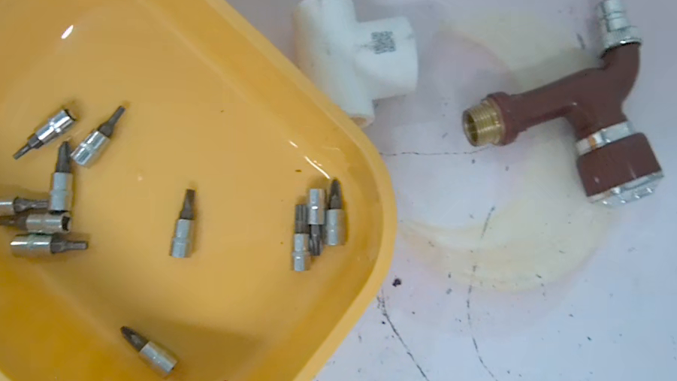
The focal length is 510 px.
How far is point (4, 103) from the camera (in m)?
0.261
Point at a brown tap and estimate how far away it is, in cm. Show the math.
Pixel: (619, 169)
Edge pixels: (553, 82), (643, 195)
Span in pixels = sqrt((643 - 553)^2 + (195 - 82)^2) = 144 px
Physical span ≈ 7.1 cm
Depth = focal length * physical span / span in pixels = 510 * 7.1 / 144 = 25.1 cm
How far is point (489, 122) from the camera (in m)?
0.266
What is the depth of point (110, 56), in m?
0.268
